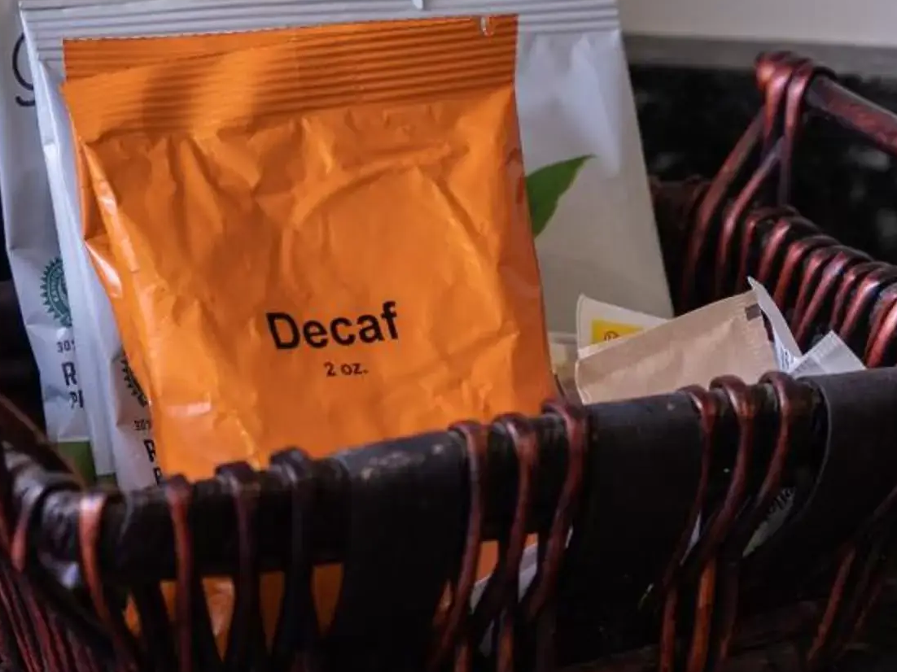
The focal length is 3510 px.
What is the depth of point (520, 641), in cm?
77.9
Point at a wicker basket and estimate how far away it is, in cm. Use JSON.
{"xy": [470, 504], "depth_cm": 73.4}
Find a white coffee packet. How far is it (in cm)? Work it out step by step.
Pixel: (550, 133)
Endpoints: (42, 133), (633, 128)
Span in pixels = sqrt((633 - 42)**2 + (133 - 128)**2) = 591 px
Actual span ~ 14.6 cm
Distance = focal length * actual span / span in pixels = 3510 * 14.6 / 591 = 86.7 cm
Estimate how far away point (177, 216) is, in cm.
79.5
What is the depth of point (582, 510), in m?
0.747
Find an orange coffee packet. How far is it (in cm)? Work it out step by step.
Pixel: (311, 231)
Endpoints: (67, 104), (545, 348)
Span in pixels = sqrt((545 - 67)**2 + (348 - 104)**2) = 537 px
Actual span ~ 12.3 cm
Distance = focal length * actual span / span in pixels = 3510 * 12.3 / 537 = 80.4 cm
